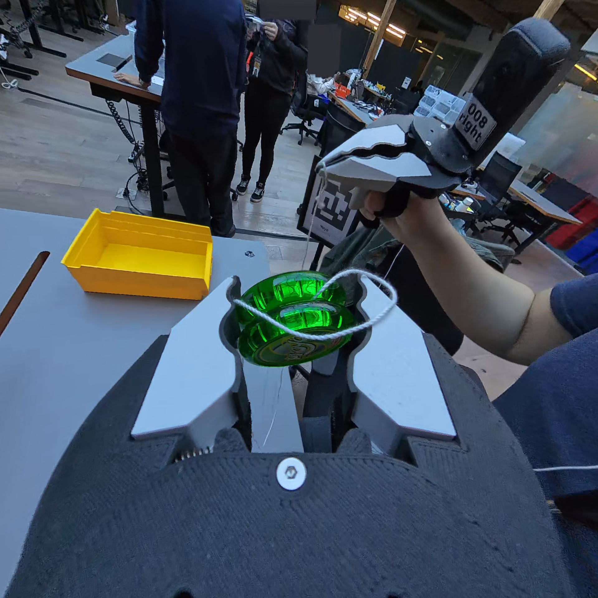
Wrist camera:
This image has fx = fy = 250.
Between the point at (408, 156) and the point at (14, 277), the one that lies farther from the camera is the point at (14, 277).
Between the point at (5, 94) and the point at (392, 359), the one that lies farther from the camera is the point at (5, 94).
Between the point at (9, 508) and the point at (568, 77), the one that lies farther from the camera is the point at (568, 77).
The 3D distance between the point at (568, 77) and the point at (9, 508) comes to 7.679 m.
